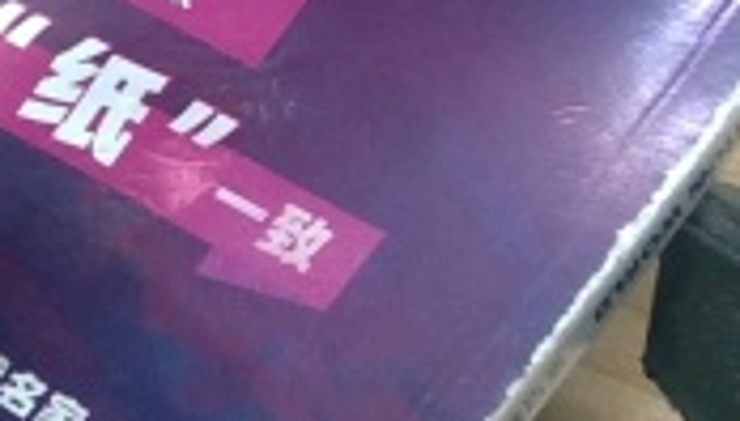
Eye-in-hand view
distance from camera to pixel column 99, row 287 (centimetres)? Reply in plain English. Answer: Pixel column 99, row 287 has a depth from the camera of 9.2 centimetres.
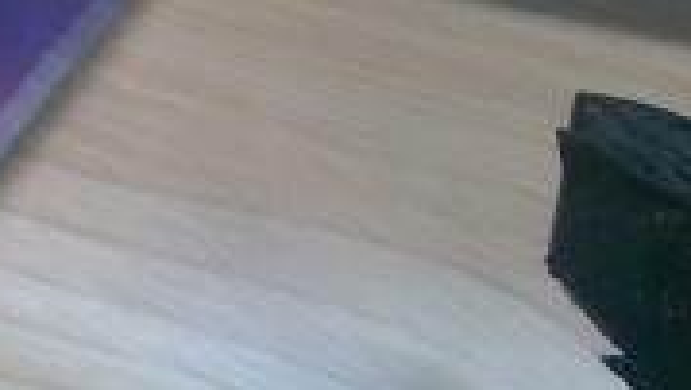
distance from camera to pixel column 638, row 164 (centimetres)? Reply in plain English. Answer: Pixel column 638, row 164 has a depth from the camera of 8.2 centimetres.
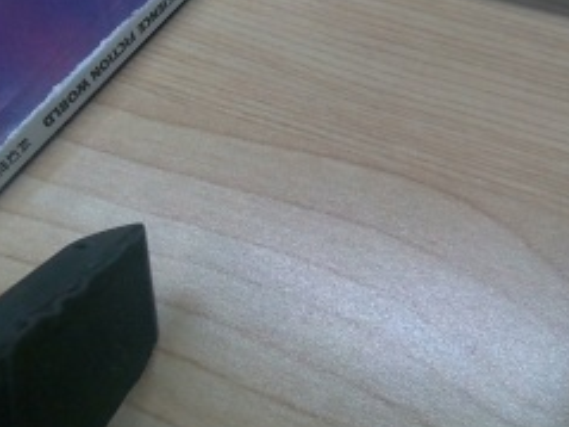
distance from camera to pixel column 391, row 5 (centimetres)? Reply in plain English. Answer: Pixel column 391, row 5 has a depth from the camera of 13.1 centimetres.
